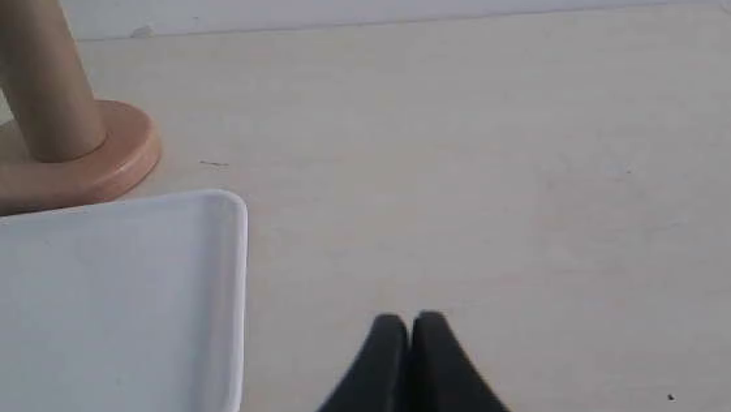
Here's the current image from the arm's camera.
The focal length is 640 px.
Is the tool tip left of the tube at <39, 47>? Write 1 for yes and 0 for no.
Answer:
0
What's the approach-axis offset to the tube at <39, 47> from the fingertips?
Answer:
Approximately 28.7 centimetres.
